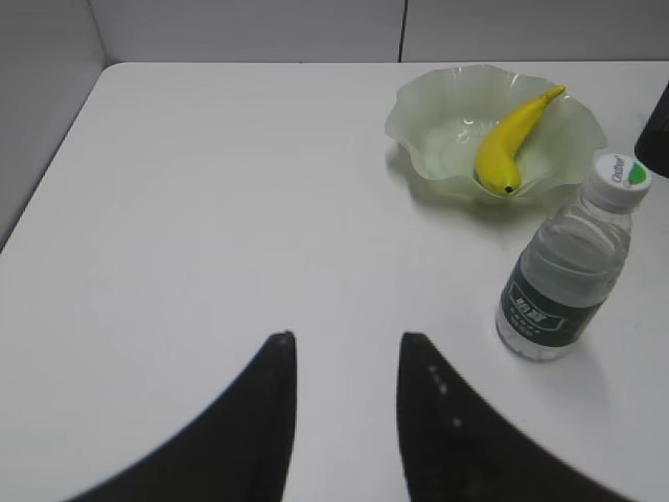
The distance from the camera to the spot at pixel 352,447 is 35 centimeters.
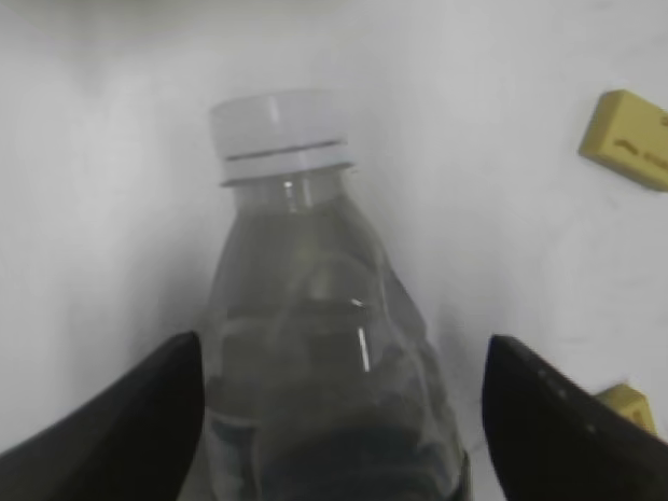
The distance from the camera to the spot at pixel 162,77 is 15 centimeters.
